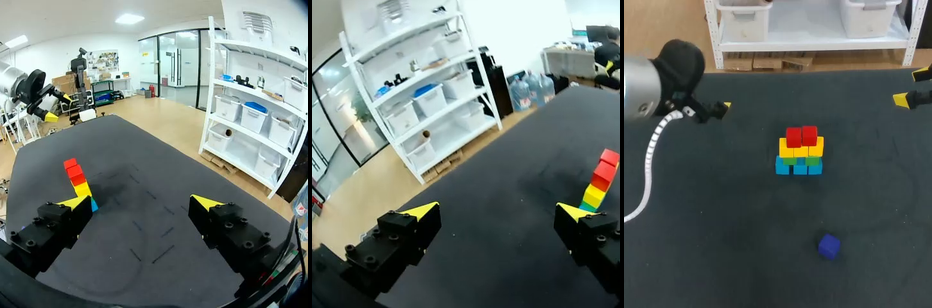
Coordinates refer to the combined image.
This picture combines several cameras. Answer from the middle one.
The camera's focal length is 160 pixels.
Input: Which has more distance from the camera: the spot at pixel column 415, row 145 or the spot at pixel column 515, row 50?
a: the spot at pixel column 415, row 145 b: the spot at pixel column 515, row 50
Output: b
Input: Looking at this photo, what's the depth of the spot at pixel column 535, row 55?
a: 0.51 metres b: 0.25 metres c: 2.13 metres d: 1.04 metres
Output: c
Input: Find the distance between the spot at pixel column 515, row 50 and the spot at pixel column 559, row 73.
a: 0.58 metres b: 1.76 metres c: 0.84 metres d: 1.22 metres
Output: d
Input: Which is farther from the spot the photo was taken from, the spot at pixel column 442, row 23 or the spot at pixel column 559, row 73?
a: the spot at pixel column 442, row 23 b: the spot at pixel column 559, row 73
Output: b
